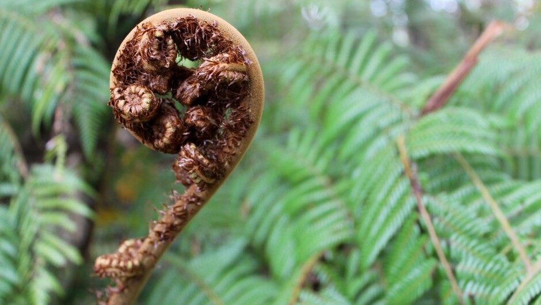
Prompt: Let me know the depth of the thin brown branch at x=495, y=210. [centimeters]
Response: Roughly 89.5 centimeters

Prompt: Need to know if the point at x=184, y=213 is further from the camera than the point at x=95, y=68.
Response: No

Prompt: How much distance separates the camera from the point at x=407, y=187 (centimeters)?
Response: Roughly 92.5 centimeters

Prompt: Judging from the image, how far is the thin brown branch at x=495, y=210 from the point at x=407, y=187 (centimeters)?
Response: Roughly 13.1 centimeters

